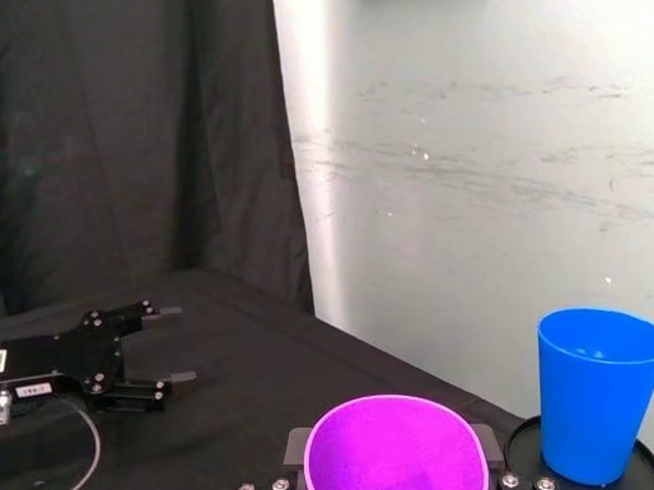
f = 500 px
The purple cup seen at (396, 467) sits 17 cm from the camera.
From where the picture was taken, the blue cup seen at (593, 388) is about 24 cm away.
